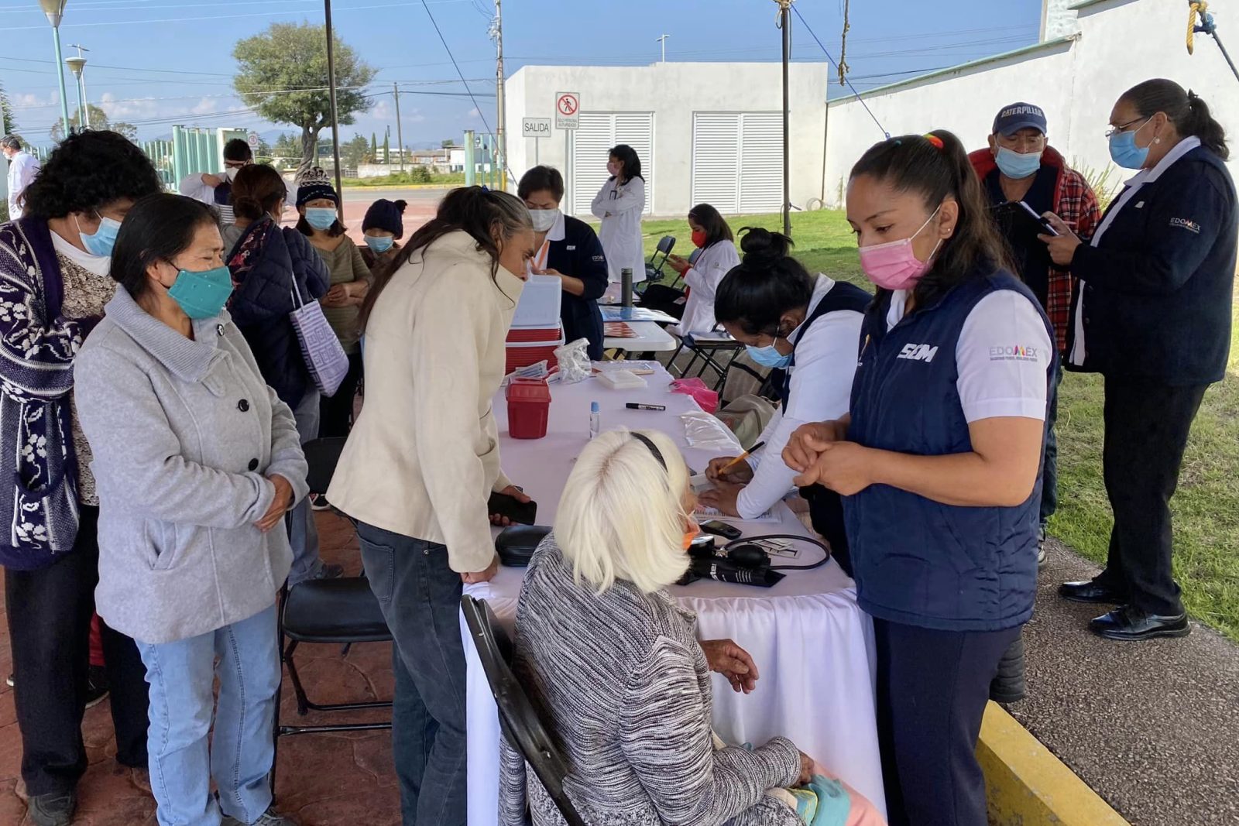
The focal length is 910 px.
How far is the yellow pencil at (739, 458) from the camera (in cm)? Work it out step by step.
Edge pixels: (718, 474), (763, 440)
True span across the view ≈ 14.4 cm
Span in pixels = √((763 - 718)² + (474 - 440)²) = 56 px
Distance = focal length × true span / span in pixels = 910 × 14.4 / 56 = 234.0 cm
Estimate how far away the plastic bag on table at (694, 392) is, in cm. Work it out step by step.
Edge pixels: (673, 380), (717, 408)
True span across the view ≈ 20.2 cm
Span in pixels = √((717 - 673)² + (408 - 380)²) = 52 px
Distance = focal length × true span / span in pixels = 910 × 20.2 / 52 = 353.5 cm
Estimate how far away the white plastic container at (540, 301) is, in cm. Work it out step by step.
Edge pixels: (536, 274), (536, 328)
True span across the view ≈ 24.4 cm
Span in pixels = 328 - 274 = 54 px
Distance = focal length × true span / span in pixels = 910 × 24.4 / 54 = 411.2 cm
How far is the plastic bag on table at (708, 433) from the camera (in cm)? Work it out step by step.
Edge pixels: (685, 438), (743, 448)
True span across the view ≈ 19.0 cm
Span in pixels = √((743 - 685)² + (448 - 438)²) = 59 px
Distance = focal length × true span / span in pixels = 910 × 19.0 / 59 = 293.1 cm
